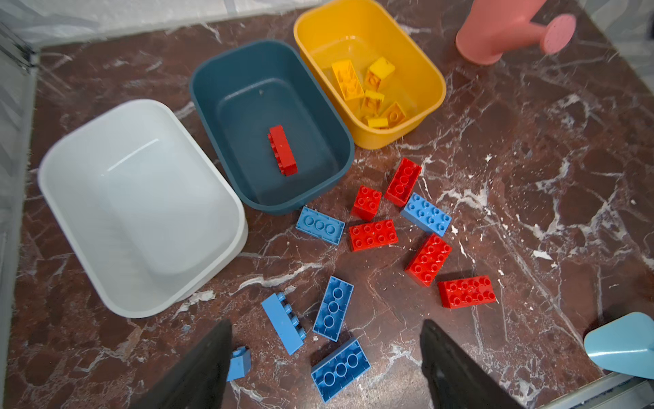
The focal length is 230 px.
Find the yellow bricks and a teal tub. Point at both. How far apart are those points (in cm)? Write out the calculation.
Yellow bricks: at (348, 79), depth ≈ 34.9 cm
Teal tub: at (247, 89), depth ≈ 39.1 cm
Gap across the image ≈ 16.8 cm
Depth gap = 39.1 − 34.9 = 4.2 cm
Total distance = √(gap across the image² + depth gap²) = √(16.8² + 4.2²) = 17.3 cm
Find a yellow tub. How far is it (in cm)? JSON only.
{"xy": [424, 70], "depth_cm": 36.3}
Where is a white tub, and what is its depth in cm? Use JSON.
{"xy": [142, 212], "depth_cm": 32.3}
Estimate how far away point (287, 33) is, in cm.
44.6
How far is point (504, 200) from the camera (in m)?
0.364
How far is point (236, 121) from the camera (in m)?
0.373
